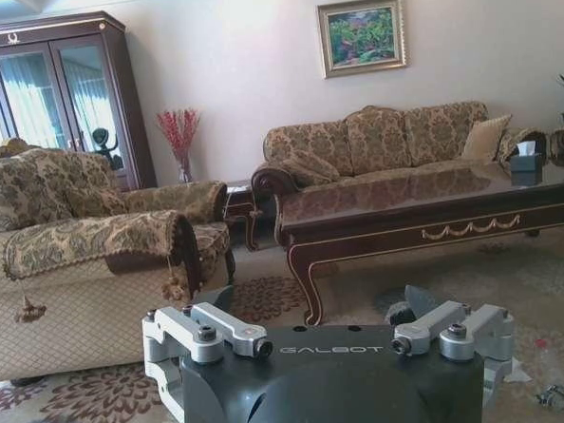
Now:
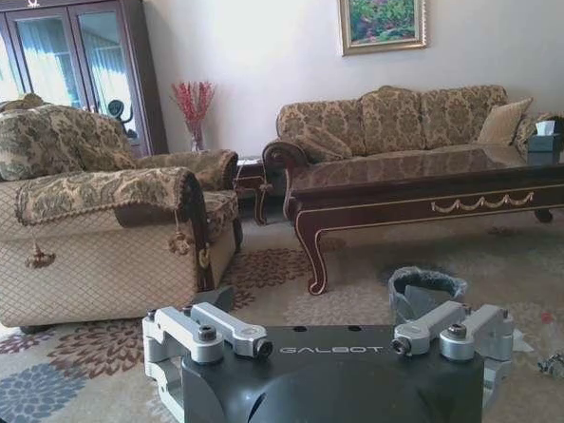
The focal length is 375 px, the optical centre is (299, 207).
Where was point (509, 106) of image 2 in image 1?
[490, 122]
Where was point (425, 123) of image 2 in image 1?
[410, 141]
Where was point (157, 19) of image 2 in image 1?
[139, 49]
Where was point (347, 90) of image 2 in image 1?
[332, 112]
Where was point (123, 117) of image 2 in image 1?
[109, 145]
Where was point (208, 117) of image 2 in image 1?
[194, 144]
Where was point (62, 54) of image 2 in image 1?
[44, 88]
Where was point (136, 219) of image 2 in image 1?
[128, 266]
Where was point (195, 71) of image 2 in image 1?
[179, 99]
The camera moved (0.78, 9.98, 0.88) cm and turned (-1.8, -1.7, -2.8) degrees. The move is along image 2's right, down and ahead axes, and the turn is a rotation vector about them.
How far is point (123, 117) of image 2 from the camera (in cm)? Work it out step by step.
Same point in image 1: (109, 145)
Lens distortion: small
With the camera's turn undone = (109, 145) rotated by (1.8, 1.7, 2.8) degrees = (125, 125)
Parallax in y = 125 − 117 = 8 px, too small to triangulate
Estimated depth ≈ 321.2 cm
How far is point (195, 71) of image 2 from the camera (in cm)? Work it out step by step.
Same point in image 1: (179, 99)
Lens distortion: small
With the camera's turn undone = (179, 99) rotated by (1.8, 1.7, 2.8) degrees = (196, 82)
Parallax in y = 82 − 71 = 11 px
Pixels from centre = 82 − 207 = -125 px
Depth = (focal length × move down − pixels from centre × move ahead) / parallax = (375 × 9.98 − (-125) × 0.88) / 11 = (3742.5 − (-110)) / 11 = 3852.5 / 11 = 350.2 cm
